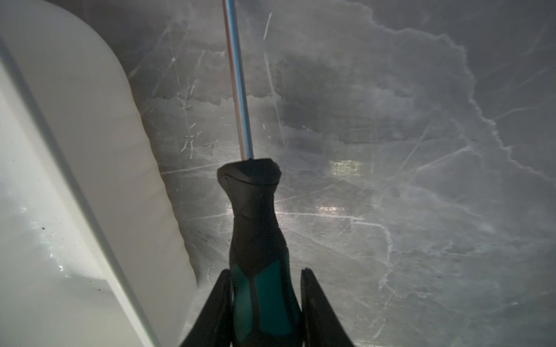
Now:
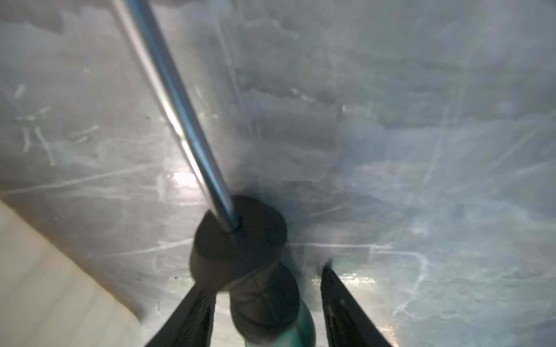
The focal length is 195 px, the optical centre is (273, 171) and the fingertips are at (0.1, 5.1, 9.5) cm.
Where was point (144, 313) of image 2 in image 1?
[199, 276]
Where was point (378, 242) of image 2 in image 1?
[354, 214]
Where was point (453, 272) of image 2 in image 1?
[410, 244]
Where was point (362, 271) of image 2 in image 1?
[348, 240]
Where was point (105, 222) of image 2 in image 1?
[202, 193]
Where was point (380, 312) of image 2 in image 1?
[368, 286]
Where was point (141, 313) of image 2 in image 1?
[198, 276]
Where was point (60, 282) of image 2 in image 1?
[172, 228]
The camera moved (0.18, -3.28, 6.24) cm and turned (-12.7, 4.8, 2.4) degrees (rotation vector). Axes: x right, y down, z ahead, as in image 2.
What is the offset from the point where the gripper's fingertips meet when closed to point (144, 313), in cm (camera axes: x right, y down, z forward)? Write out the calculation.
Same point in image 1: (199, 276)
Lens distortion: small
Corrected for the turn = (199, 276) rotated by (12.7, -4.8, -2.4) degrees = (191, 231)
Shift in y = 231 - 313 = -82 px
Pixels from centre = 231 - 171 = 60 px
Depth = (focal length * move down - pixels from centre * move ahead) / shift = (195 * (-3.28) - 60 * 6.24) / (-82) = (-639.6 - 374.4) / (-82) = -1014 / (-82) = 12.4 cm
Right of the camera: about -8.3 cm
Down from the camera: about 8.5 cm
Offset = (right, down, depth) - fingertips = (-8.3, 8.5, 12.4) - (0.1, 5.1, 9.5) = (-8.4, 3.4, 2.9) cm
Between the fingers? no
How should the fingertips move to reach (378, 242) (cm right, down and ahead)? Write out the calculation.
Same point in image 1: (354, 214)
Lens distortion: small
Corrected for the turn = (354, 214) rotated by (12.7, -4.8, -2.4) degrees = (335, 167)
Shift in y = 167 - 242 = -75 px
Pixels from centre = 167 - 171 = -4 px
Depth = (focal length * move down - pixels from centre * move ahead) / shift = (195 * (-3.28) - (-4) * 6.24) / (-75) = (-639.6 - (-24.96)) / (-75) = -614.64 / (-75) = 8.2 cm
Right of the camera: about 4.4 cm
Down from the camera: about 2.8 cm
Offset = (right, down, depth) - fingertips = (4.4, 2.8, 8.2) - (0.1, 5.1, 9.5) = (4.3, -2.3, -1.3) cm
Between the fingers? no
